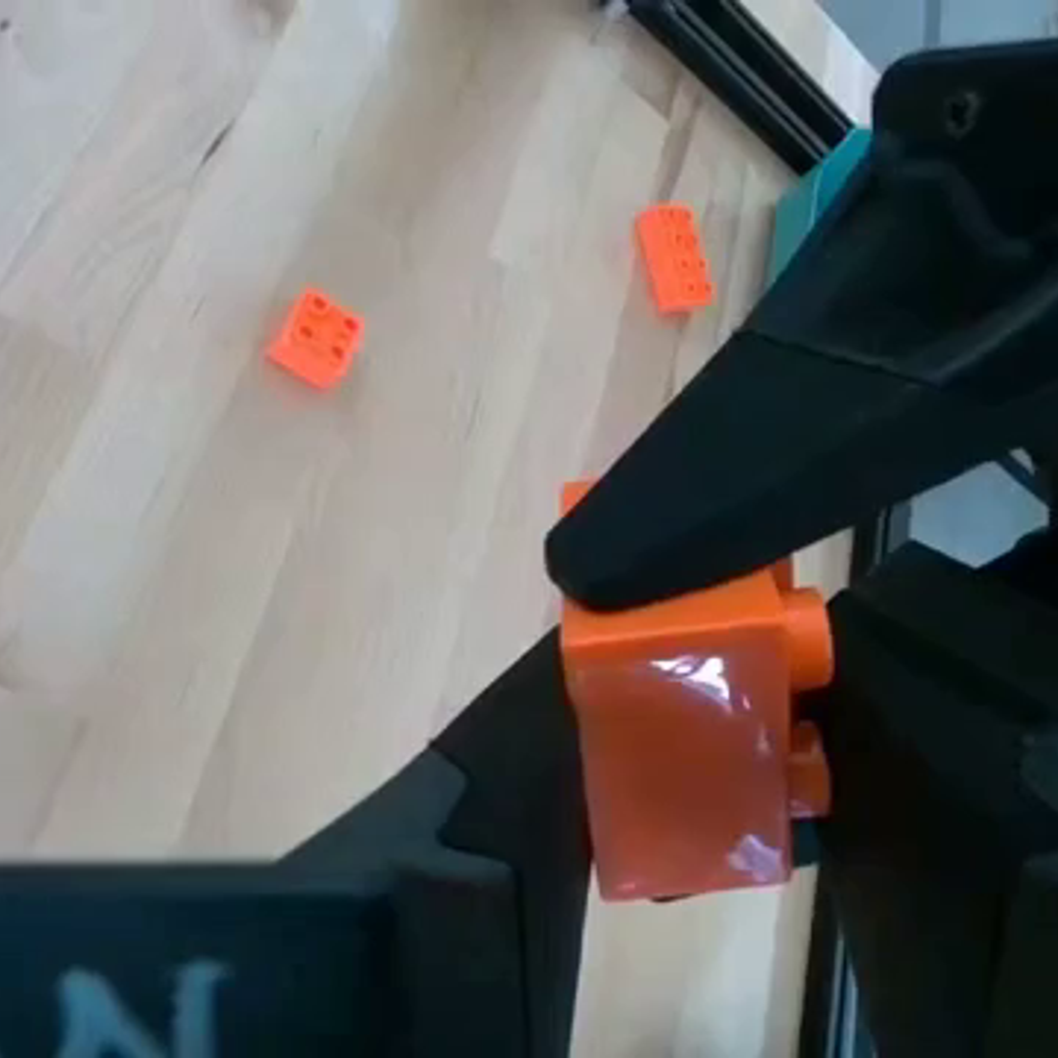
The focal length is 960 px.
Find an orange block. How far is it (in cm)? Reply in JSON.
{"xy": [315, 339], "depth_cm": 42.9}
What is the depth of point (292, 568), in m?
0.42
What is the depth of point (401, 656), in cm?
44.4
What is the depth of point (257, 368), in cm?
42.9
